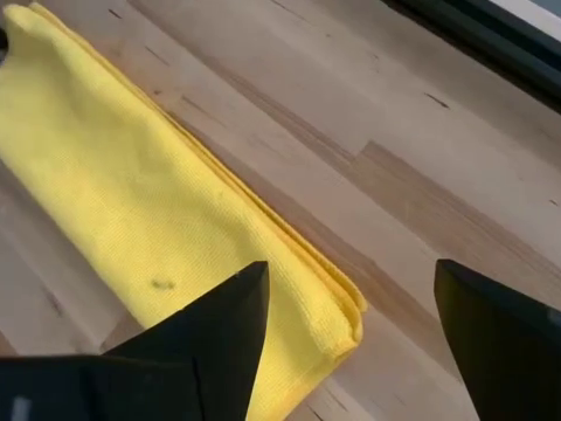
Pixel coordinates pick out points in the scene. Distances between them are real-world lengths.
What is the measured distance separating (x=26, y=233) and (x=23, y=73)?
0.121 meters

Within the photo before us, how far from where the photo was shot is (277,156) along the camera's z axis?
234 mm

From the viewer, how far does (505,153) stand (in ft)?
0.638

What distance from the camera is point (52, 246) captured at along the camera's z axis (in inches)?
10.77

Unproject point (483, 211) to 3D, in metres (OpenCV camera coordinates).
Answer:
(0.109, 0.000, 0.194)

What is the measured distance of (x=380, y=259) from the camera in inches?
8.12

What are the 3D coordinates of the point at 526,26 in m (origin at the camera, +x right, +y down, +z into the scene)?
(0.126, -0.095, 0.182)

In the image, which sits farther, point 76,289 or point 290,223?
point 76,289

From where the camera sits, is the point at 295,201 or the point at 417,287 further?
the point at 295,201

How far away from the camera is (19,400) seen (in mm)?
40

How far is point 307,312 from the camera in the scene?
203 millimetres

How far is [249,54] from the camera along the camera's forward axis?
0.823 feet

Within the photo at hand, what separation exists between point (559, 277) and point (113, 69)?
306 mm

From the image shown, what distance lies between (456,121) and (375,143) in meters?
0.047

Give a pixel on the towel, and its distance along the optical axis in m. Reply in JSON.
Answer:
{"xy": [161, 222], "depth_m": 0.251}

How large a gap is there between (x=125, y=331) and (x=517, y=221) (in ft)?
0.783

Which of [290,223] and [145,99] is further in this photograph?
[145,99]

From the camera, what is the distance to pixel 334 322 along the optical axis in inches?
7.83
